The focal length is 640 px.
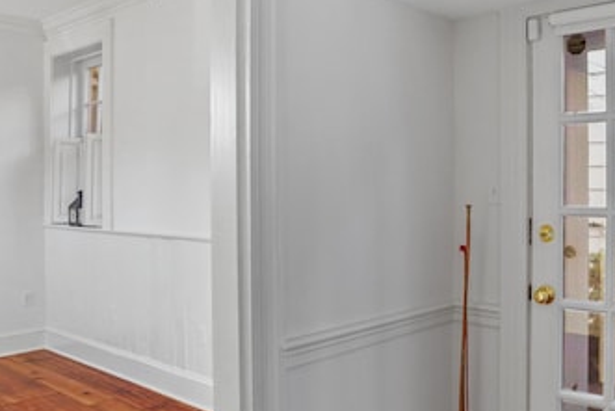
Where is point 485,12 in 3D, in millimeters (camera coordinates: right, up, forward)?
(745, 809, 2596)

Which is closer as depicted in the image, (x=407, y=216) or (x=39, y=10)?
(x=407, y=216)

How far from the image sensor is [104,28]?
4897 millimetres

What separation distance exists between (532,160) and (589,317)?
0.65 m

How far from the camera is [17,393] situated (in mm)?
4519

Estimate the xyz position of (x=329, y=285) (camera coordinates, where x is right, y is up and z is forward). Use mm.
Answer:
(84, -276, 2246)

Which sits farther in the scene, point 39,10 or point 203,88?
point 39,10

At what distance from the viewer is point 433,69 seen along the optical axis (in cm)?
265

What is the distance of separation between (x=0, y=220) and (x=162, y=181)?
1880 mm

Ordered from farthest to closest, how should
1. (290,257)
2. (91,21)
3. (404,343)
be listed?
(91,21)
(404,343)
(290,257)

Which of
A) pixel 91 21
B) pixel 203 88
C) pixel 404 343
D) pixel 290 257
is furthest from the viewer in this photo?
pixel 91 21

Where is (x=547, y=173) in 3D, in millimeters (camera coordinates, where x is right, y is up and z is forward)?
(949, 125, 2433)

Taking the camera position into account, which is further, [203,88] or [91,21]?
[91,21]

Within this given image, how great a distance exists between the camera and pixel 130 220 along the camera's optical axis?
4692 mm

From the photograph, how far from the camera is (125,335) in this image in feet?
15.5

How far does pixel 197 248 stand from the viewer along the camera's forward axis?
13.4 ft

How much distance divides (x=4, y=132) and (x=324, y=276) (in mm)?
4218

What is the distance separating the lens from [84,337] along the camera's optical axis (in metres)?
5.18

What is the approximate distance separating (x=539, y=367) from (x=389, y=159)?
103cm

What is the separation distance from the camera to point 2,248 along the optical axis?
5.54m

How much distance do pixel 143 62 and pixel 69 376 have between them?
7.36ft

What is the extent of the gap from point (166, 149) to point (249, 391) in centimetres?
261

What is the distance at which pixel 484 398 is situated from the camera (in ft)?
8.73
